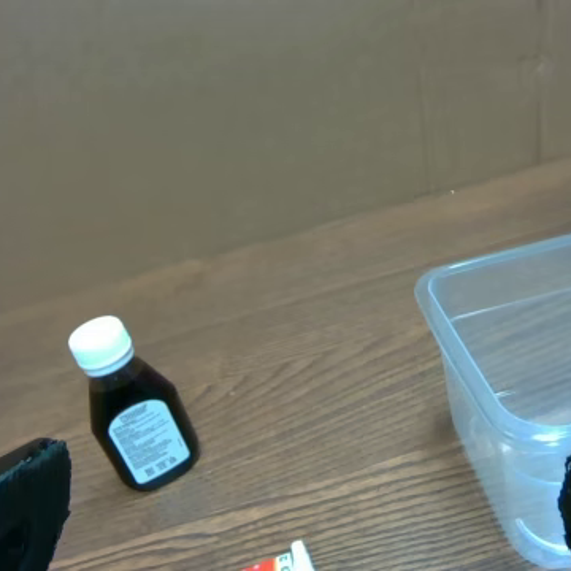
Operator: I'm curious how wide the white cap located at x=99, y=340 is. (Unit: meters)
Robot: Looks like 0.030 meters.
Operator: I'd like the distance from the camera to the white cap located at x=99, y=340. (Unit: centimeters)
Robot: Roughly 27.6 centimeters from the viewpoint.
